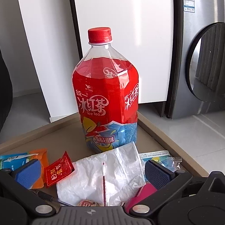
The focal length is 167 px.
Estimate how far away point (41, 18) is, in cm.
69.7
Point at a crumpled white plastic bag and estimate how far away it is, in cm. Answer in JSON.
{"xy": [101, 171], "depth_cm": 24.5}
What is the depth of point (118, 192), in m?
0.232
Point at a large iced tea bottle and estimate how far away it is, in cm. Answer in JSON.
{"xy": [106, 91], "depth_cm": 20.0}
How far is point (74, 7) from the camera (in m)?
0.600
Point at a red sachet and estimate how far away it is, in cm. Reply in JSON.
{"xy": [59, 171], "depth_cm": 26.3}
